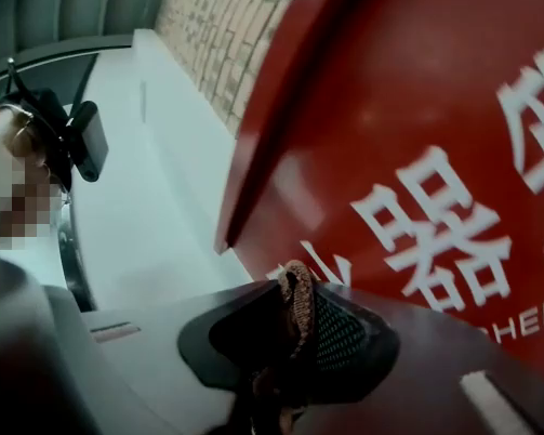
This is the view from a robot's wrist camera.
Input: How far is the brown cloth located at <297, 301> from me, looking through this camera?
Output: 10.5 centimetres.
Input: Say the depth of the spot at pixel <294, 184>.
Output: 8.1 centimetres.
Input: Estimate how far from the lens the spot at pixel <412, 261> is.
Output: 5.1 centimetres.
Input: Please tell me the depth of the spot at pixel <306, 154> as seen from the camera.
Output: 6.8 centimetres.
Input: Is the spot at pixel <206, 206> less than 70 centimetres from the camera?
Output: Yes.
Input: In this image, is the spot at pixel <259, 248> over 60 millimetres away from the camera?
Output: Yes.
